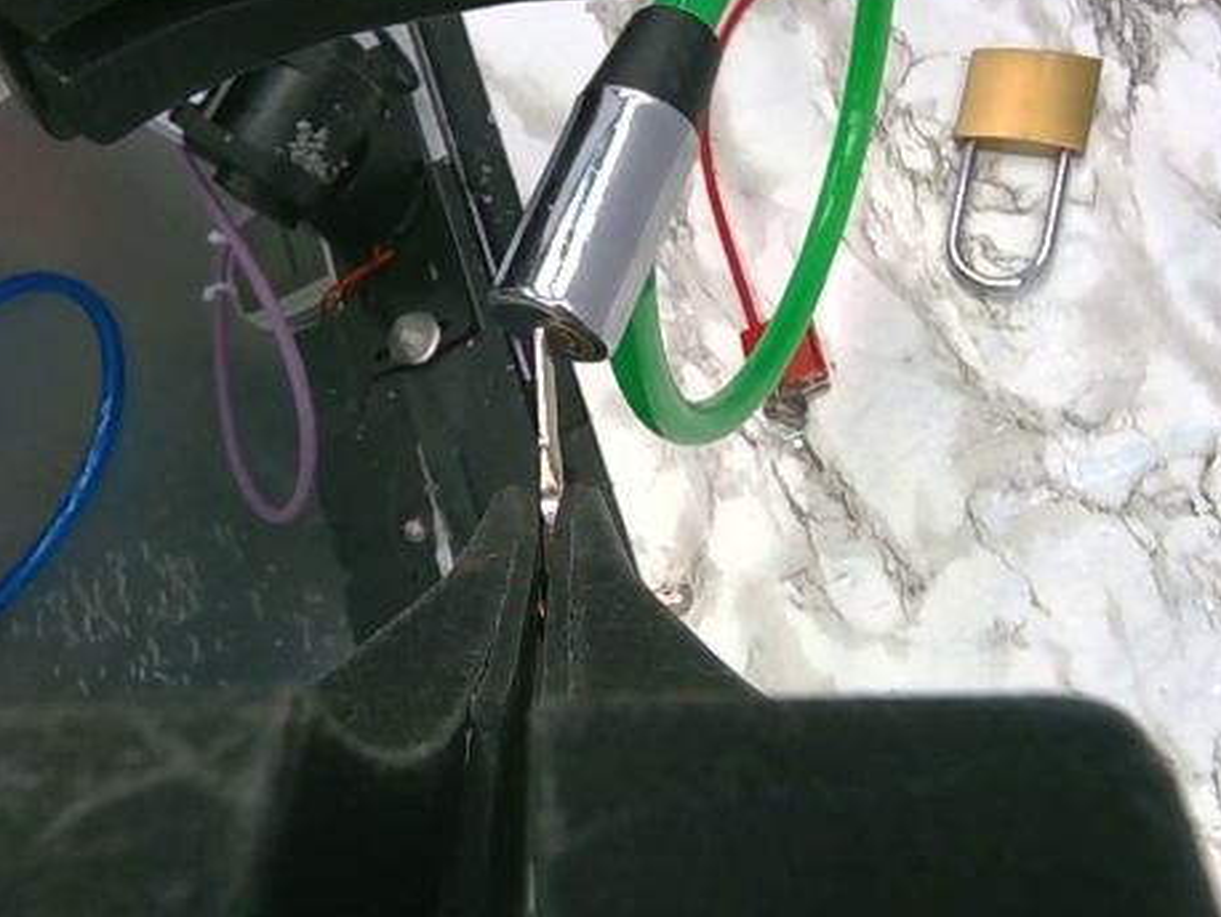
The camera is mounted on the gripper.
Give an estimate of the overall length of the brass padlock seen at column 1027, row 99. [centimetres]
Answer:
Best guess, 11.1 centimetres.
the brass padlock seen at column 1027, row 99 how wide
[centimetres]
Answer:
4.7 centimetres
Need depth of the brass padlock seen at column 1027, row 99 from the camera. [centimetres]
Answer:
Its depth is about 46.8 centimetres.
